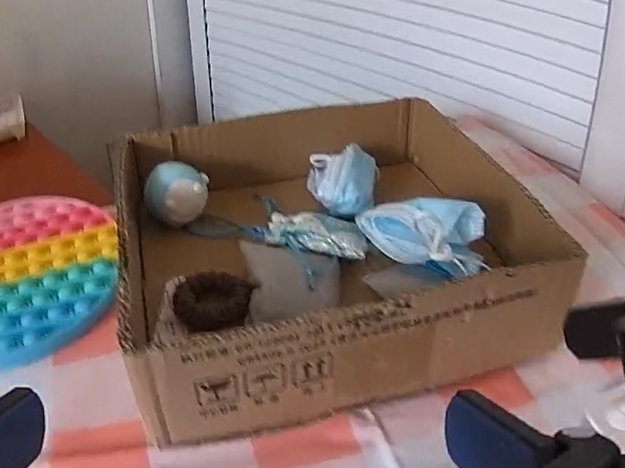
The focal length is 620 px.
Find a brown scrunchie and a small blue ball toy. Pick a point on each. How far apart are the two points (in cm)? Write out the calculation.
Brown scrunchie: pixel (209, 301), depth: about 38.0 cm
Small blue ball toy: pixel (174, 192), depth: about 44.2 cm
Gap in the image plane: about 7.9 cm
Depth gap = 44.2 - 38.0 = 6.2 cm
Total distance = sqrt(gap in the image plane^2 + depth gap^2) = sqrt(7.9^2 + 6.2^2) = 10.0 cm
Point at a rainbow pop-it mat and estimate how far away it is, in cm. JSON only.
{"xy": [8, 281], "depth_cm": 43.2}
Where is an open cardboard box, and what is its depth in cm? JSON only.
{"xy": [385, 372], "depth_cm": 31.8}
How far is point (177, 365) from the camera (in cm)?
28.3
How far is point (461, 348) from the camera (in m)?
0.32
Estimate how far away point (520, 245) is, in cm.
37.6
